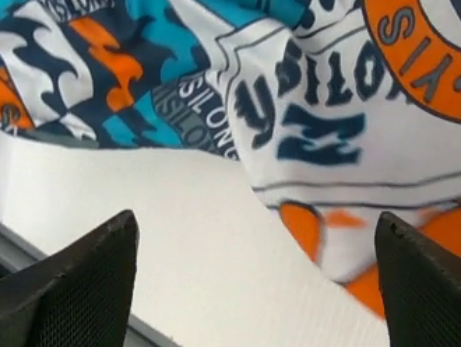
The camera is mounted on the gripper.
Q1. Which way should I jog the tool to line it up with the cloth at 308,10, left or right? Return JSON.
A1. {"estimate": "right"}

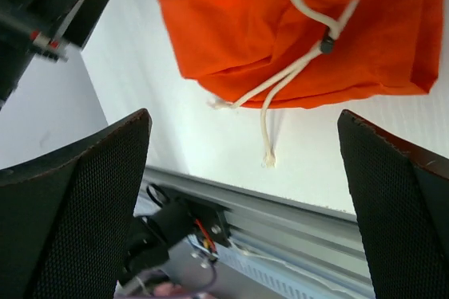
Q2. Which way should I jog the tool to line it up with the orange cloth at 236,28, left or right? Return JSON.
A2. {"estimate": "left"}

